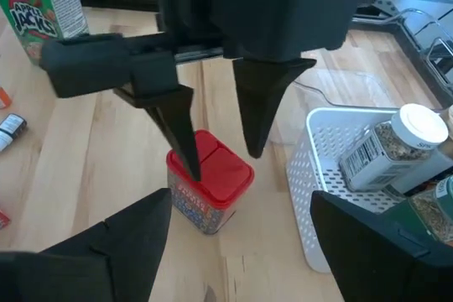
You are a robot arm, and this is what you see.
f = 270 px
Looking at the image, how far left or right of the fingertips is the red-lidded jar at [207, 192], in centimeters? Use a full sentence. Lining my fingers up with the red-lidded jar at [207, 192] takes a sideways move of 2.1 centimeters left.
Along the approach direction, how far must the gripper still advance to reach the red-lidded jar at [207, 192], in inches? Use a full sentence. Depth-wise, along the approach, the red-lidded jar at [207, 192] lies in front of the fingers by 3.5 inches.
